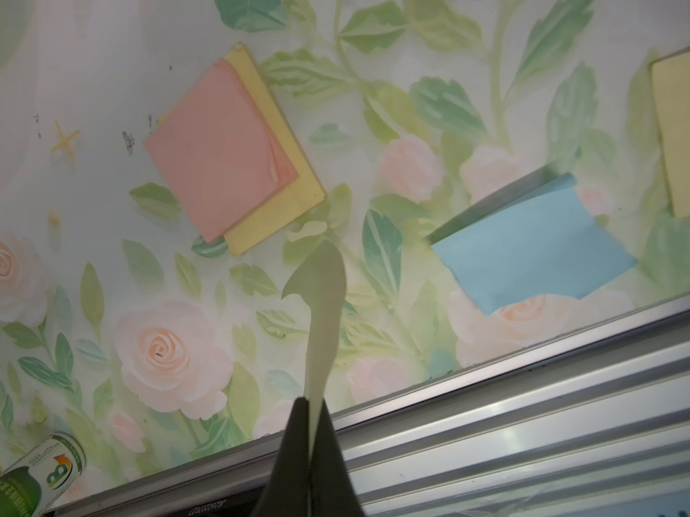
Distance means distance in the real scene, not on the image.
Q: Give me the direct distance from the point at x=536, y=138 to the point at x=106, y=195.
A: Approximately 30.5cm
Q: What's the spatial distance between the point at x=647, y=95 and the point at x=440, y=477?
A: Approximately 25.8cm
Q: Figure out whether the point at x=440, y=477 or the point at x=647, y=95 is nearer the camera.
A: The point at x=647, y=95
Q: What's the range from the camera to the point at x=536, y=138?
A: Approximately 17.7cm
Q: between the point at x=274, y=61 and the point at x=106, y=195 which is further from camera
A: The point at x=106, y=195
